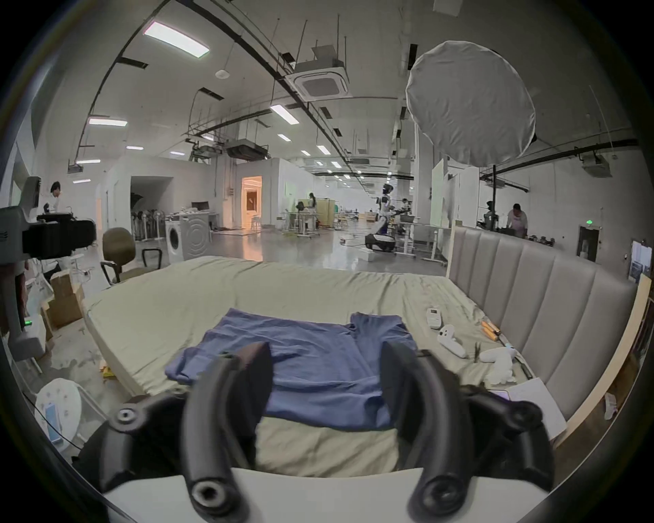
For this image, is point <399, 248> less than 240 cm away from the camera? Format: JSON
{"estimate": false}
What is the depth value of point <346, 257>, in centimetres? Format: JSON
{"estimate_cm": 371.6}
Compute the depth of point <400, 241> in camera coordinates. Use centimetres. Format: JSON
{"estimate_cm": 465.2}
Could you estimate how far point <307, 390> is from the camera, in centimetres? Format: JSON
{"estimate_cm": 36.0}
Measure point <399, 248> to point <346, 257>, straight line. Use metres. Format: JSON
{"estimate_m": 1.613}
